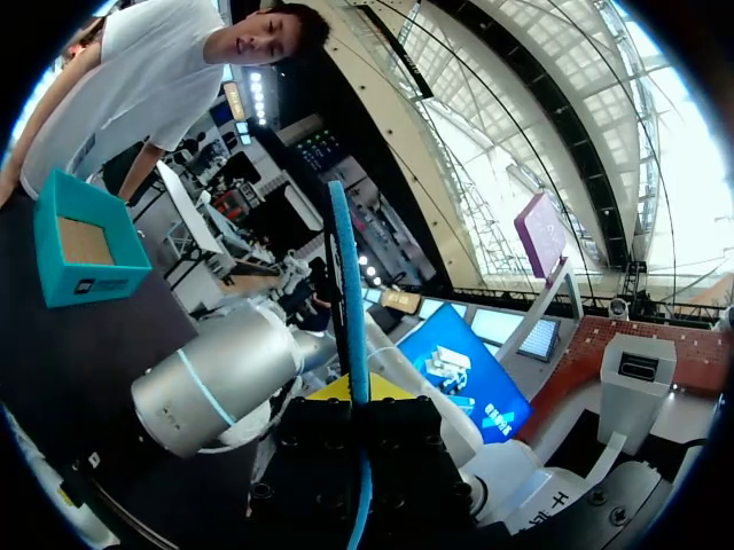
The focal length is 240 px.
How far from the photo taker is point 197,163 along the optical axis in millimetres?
4625

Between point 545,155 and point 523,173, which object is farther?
point 523,173

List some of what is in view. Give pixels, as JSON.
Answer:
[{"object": "thin blue strip", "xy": [356, 300]}]

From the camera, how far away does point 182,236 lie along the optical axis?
2512mm

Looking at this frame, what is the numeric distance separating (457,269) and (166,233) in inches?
257.49

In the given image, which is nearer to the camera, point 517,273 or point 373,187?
point 517,273

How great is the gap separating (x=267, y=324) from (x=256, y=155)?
7745mm

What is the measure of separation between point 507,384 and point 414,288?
17.609ft

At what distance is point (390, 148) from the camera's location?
5785 mm

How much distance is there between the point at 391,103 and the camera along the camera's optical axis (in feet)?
17.524

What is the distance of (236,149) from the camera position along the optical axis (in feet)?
19.420

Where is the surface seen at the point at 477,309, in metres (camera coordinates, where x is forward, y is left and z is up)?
(3.699, -1.867, -0.484)

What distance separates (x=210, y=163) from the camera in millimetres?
5189

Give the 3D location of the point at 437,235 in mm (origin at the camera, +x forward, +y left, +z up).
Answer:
(6344, -1980, 1237)

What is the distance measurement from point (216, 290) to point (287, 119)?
6712 mm

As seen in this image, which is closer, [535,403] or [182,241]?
[535,403]

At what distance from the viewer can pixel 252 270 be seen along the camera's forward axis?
382.8 cm

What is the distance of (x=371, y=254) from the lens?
6.749m
